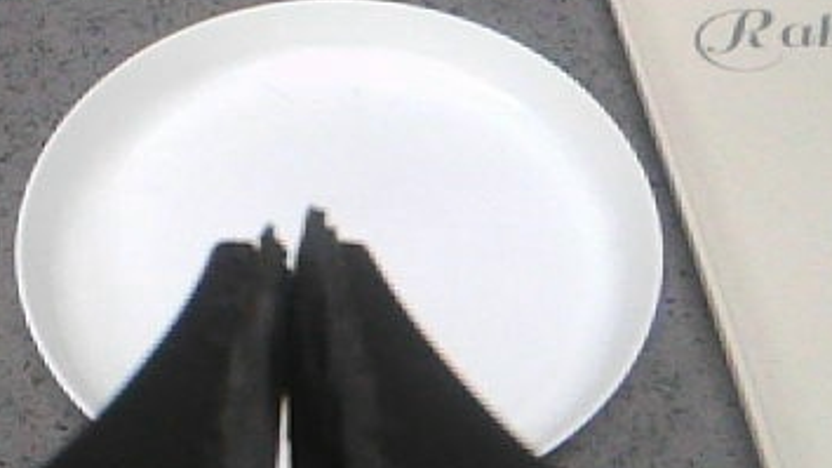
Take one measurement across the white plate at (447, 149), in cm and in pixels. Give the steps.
Real span ≈ 18.7 cm
Edges: (27, 191), (659, 244)
Apparent span = √((659 - 27)² + (244 - 191)²) = 634 px
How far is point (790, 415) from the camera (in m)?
0.304
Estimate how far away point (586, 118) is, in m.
0.369
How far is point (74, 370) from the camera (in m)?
0.309
